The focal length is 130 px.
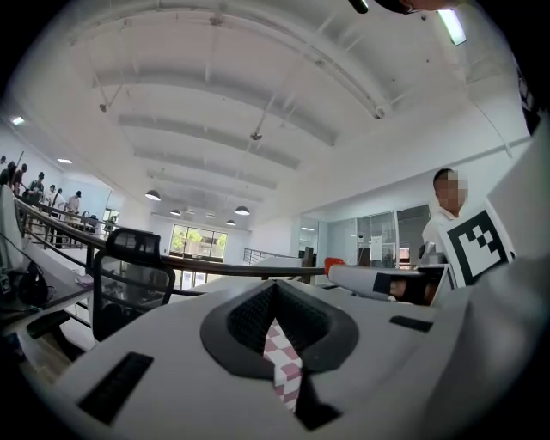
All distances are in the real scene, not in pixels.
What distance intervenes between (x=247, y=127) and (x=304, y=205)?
2641 mm

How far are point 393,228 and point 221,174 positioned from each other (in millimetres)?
6028

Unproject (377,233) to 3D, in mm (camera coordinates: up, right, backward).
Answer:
(-466, 3184, -3402)

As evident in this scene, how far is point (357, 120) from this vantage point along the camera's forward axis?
6.903 ft

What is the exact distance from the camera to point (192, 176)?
16.334 ft

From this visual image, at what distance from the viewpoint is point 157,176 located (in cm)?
450.6

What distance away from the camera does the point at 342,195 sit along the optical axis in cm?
255.4

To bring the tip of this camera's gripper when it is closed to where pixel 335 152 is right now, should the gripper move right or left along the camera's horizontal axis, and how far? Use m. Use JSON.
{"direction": "right", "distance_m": 1.486}

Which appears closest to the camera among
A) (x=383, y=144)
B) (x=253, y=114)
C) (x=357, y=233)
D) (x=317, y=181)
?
(x=383, y=144)

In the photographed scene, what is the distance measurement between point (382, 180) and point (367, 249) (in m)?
1.22

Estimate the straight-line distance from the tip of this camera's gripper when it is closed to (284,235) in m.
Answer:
4.56

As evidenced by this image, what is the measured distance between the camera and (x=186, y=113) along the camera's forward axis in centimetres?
231.4

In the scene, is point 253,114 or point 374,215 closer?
point 253,114

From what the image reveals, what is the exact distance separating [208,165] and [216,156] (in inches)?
27.70

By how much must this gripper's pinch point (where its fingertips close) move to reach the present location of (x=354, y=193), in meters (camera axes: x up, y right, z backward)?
(0.537, 1.552, -2.185)

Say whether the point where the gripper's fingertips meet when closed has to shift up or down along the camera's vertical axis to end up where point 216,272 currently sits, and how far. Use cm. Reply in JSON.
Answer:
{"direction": "down", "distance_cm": 35.7}

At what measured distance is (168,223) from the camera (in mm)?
6856

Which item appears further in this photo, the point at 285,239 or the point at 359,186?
the point at 285,239

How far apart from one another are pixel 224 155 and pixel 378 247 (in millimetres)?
5687

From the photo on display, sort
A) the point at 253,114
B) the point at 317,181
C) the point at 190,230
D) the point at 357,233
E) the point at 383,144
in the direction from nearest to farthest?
the point at 383,144
the point at 253,114
the point at 317,181
the point at 357,233
the point at 190,230

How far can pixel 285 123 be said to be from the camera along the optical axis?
2429mm

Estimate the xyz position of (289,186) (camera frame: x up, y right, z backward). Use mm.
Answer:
(1192, 519, -4673)

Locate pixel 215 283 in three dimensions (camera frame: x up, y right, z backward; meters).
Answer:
(-1.236, -1.136, -2.190)

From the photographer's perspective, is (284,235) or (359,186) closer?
(359,186)

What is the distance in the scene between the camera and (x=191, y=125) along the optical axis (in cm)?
271.5

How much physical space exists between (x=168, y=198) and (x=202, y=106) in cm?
663.1

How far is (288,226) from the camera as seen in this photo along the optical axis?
448.4 centimetres
